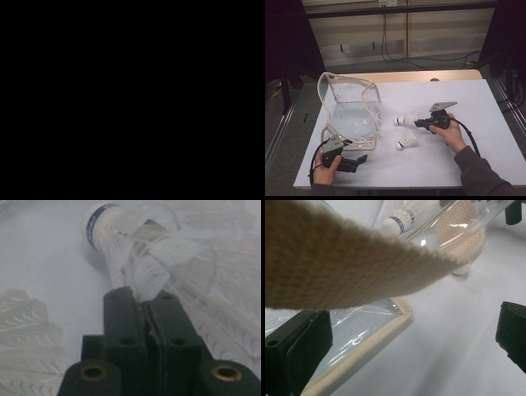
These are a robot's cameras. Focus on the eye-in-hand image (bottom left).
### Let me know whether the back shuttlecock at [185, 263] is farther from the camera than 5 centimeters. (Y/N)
Y

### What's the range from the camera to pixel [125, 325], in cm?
9 centimeters

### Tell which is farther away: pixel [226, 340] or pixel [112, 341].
pixel [226, 340]

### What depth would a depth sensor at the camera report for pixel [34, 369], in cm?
14 centimeters

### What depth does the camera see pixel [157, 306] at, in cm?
10 centimeters

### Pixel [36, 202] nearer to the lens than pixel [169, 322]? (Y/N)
N

